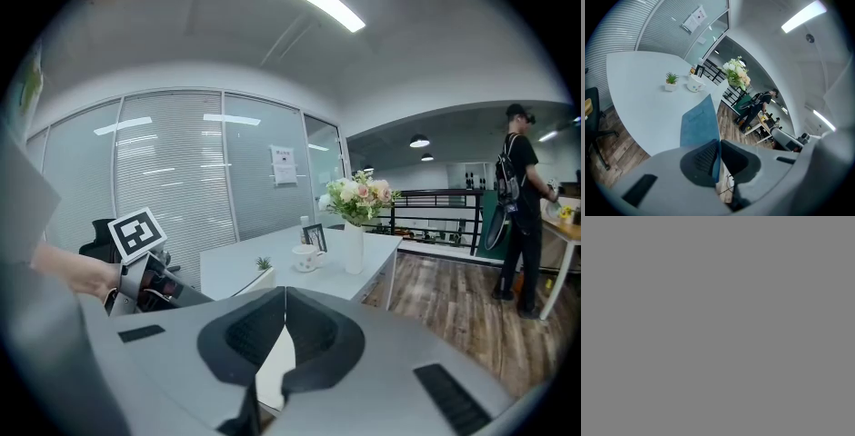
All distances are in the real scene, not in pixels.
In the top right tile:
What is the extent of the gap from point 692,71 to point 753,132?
331.4 centimetres

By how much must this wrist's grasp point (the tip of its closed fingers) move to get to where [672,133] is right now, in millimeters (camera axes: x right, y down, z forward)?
(-156, 27, 55)

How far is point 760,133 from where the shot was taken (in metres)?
2.802

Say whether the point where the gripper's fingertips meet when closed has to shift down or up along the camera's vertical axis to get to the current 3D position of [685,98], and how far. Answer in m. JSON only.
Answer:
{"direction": "up", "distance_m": 0.102}

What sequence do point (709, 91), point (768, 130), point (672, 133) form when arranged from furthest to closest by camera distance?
1. point (768, 130)
2. point (709, 91)
3. point (672, 133)

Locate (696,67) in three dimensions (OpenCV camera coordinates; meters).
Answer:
(-0.177, -0.312, 0.422)

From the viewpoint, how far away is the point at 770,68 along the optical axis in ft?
5.889

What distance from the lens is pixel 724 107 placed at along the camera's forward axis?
7.761ft

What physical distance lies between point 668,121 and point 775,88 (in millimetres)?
3420

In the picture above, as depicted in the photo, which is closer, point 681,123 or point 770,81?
point 681,123

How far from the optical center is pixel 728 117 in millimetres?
2072

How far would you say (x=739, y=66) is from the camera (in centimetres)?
38.0

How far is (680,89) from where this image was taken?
1.094 ft

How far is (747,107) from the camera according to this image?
1.840 m

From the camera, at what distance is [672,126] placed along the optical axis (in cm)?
18.1

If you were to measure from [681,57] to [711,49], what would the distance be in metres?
1.232

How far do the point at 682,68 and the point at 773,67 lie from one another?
9.657ft

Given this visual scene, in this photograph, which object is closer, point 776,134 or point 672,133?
point 776,134

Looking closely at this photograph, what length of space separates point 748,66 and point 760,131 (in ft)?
13.525

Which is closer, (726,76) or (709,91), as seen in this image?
(726,76)

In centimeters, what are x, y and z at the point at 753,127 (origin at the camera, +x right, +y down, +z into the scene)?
(117.6, 68.5, 195.7)

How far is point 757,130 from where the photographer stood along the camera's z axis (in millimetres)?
2934

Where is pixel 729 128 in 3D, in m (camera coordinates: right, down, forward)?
(0.295, 0.574, 1.716)

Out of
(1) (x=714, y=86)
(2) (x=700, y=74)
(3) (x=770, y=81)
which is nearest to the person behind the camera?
(2) (x=700, y=74)

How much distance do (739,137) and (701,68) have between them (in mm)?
1925

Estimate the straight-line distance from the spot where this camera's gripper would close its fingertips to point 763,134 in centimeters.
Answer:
352.4

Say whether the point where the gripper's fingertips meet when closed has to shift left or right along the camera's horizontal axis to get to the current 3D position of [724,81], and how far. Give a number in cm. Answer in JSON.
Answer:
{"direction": "right", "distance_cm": 3.2}
